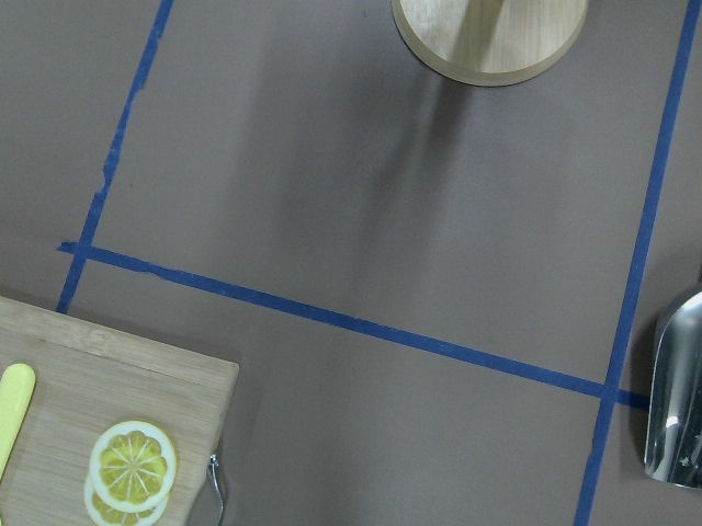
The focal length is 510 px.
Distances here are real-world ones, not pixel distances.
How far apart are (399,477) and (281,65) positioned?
1.046 ft

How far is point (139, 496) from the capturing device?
0.336 m

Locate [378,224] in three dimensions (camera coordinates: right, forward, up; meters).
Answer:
(0.020, 0.377, 0.028)

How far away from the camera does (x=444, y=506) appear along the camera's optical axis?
355mm

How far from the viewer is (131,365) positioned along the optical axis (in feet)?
1.160

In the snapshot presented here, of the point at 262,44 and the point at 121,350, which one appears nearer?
the point at 121,350

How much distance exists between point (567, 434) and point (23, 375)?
382mm

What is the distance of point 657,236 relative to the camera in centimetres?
37.3

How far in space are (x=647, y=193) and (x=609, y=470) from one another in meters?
0.203

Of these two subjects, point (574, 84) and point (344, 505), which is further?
point (574, 84)

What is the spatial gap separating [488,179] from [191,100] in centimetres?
23.5

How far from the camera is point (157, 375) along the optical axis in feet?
1.155

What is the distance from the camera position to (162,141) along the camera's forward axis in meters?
0.388

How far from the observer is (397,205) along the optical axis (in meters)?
0.379

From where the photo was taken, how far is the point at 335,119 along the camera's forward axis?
387 millimetres

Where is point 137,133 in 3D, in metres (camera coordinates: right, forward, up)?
(-0.165, 0.389, 0.098)

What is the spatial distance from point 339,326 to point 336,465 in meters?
0.098

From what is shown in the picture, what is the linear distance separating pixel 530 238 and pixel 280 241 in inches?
7.28

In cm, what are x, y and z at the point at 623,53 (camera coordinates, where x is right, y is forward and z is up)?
(20.9, 38.9, 16.0)

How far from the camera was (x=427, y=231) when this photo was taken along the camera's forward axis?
0.376 meters
